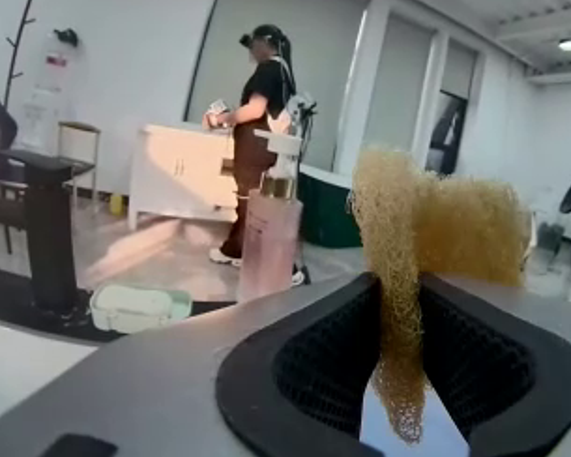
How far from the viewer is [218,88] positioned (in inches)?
100.66

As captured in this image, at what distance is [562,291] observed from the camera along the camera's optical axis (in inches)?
72.64

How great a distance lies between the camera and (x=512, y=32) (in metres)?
2.117

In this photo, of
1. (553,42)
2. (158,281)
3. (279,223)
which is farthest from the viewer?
(553,42)

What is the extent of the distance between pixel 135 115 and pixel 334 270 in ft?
7.024

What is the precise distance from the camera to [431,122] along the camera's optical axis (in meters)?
2.959

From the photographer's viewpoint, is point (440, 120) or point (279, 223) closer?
point (279, 223)

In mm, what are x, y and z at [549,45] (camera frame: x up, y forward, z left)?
(2344, 2160, -3509)

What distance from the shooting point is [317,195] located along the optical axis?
2323 mm

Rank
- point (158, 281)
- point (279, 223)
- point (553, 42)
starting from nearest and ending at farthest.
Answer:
point (279, 223) → point (158, 281) → point (553, 42)

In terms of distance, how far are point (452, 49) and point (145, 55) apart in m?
3.605

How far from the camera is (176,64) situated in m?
2.370

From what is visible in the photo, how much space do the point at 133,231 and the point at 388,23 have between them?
3253mm

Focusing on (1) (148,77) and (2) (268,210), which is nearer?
(2) (268,210)

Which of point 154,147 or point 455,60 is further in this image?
point 455,60

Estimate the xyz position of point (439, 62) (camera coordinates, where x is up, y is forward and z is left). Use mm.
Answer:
(1987, 2684, -1796)

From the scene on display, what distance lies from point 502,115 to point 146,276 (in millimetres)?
4501

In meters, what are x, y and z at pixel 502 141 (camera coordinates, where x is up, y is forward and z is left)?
(1.137, 3.214, -3.151)

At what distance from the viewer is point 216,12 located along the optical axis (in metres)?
2.286

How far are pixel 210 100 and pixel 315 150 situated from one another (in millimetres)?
1163

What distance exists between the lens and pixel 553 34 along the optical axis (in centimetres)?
187.0

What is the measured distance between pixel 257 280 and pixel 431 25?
145.39 inches

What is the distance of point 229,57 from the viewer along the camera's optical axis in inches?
96.97
